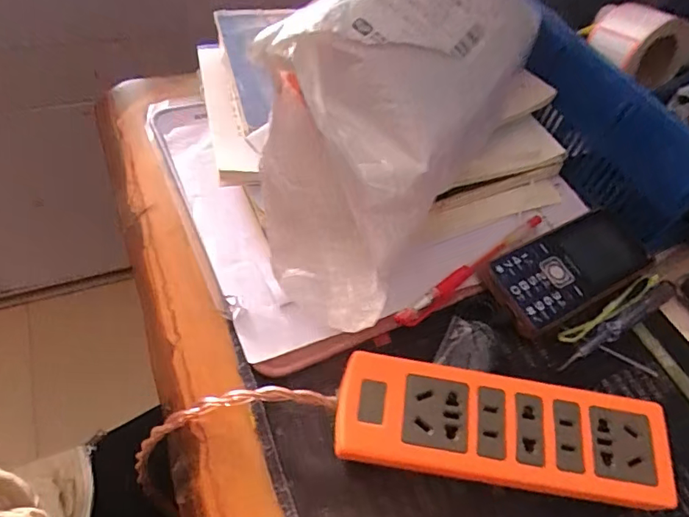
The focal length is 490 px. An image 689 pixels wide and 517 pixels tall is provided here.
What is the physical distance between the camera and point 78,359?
1.148 metres

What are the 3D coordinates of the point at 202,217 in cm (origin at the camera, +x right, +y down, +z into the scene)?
(-10.0, -2.9, 34.6)

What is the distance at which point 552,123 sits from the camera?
415mm

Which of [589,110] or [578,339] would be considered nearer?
[578,339]

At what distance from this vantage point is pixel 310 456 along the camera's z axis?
26.9 cm

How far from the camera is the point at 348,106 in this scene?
299 mm

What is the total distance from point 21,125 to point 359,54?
67.8 cm

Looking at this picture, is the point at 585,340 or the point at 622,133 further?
the point at 622,133

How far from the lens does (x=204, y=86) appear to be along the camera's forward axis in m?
0.423

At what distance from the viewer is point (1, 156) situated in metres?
0.790

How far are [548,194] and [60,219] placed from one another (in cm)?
85.5

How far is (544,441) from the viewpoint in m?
0.259

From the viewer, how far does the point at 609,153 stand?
38.6 cm

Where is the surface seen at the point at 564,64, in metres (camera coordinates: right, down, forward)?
(0.180, -0.159, 0.401)

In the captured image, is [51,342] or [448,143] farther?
[51,342]

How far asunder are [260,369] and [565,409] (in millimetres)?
173

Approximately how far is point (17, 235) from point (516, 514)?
0.987m

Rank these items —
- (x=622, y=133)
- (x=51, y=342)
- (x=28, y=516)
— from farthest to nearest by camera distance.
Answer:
(x=51, y=342), (x=622, y=133), (x=28, y=516)

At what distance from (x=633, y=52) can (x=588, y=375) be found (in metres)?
0.233

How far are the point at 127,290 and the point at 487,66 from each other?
3.420ft

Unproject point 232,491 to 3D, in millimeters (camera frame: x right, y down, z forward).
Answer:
(-59, 122, 258)

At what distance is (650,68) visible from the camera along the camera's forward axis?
379 millimetres

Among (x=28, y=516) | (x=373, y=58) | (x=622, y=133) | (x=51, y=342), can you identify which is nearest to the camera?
(x=28, y=516)
